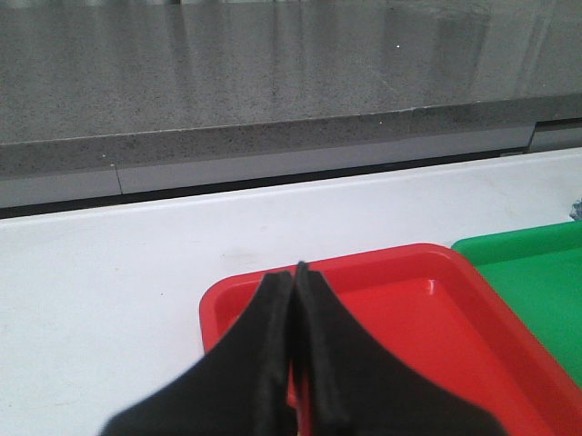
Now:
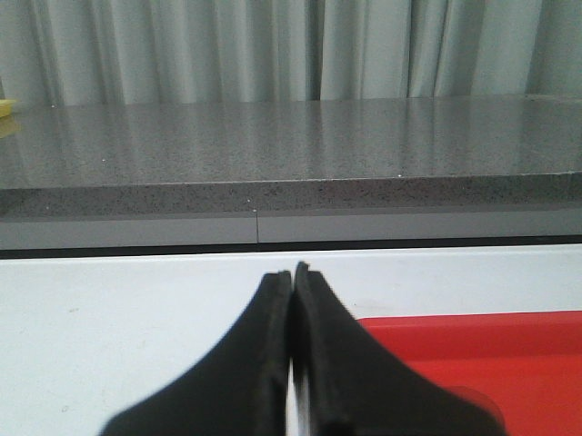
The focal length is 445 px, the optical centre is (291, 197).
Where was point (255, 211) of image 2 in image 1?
[112, 165]
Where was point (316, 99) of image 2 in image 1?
[176, 2]
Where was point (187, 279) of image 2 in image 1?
[46, 246]
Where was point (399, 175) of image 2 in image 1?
[261, 120]
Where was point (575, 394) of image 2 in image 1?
[399, 319]
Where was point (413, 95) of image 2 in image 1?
[280, 0]
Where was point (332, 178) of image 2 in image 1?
[192, 127]
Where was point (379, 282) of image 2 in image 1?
[246, 227]
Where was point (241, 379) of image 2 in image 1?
on the gripper
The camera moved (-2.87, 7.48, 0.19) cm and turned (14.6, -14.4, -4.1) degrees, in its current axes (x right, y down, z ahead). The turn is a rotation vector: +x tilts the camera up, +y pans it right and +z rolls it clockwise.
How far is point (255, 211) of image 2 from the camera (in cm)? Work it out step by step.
Same point in image 1: (112, 165)
Lens distortion: small
Without the rotation = (112, 165) rotated by (-14.6, 14.4, 4.1) degrees = (230, 270)
Parallax in y = 270 - 211 = 59 px
Pixels from centre = 270 - 197 = 73 px
Depth = (focal length × move down - pixels from centre × move ahead) / parallax = (445 × 7.48 - 73 × 0.19) / 59 = (3328.6 - 13.87) / 59 = 3314.73 / 59 = 56.2 cm
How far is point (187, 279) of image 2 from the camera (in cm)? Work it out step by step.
Same point in image 1: (46, 246)
Lens distortion: small
Without the rotation = (46, 246) rotated by (-14.6, 14.4, 4.1) degrees = (161, 342)
Parallax in y = 342 - 279 = 63 px
Pixels from centre = 342 - 197 = 145 px
Depth = (focal length × move down - pixels from centre × move ahead) / parallax = (445 × 7.48 - 145 × 0.19) / 63 = (3328.6 - 27.55) / 63 = 3301.05 / 63 = 52.4 cm
